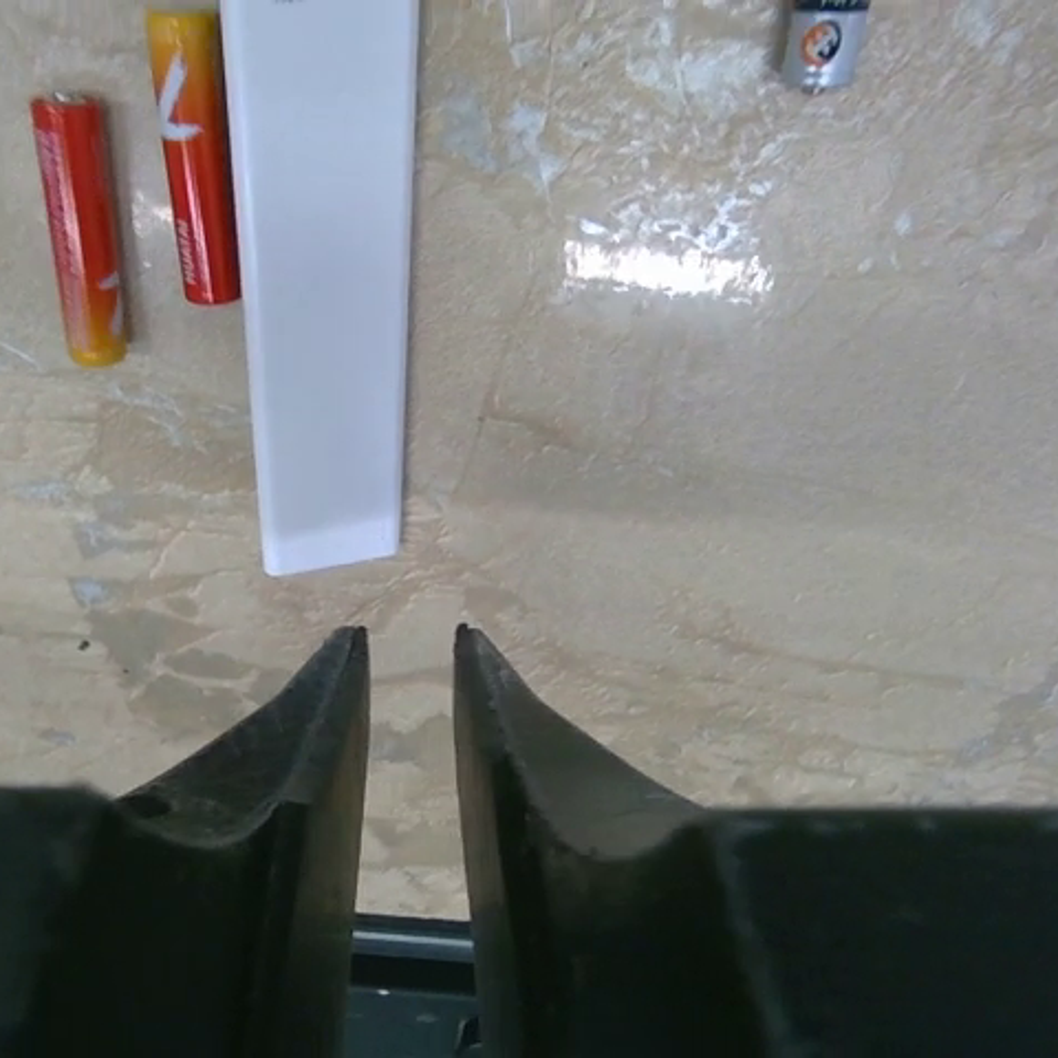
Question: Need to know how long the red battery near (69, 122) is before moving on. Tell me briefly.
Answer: About 43 millimeters.

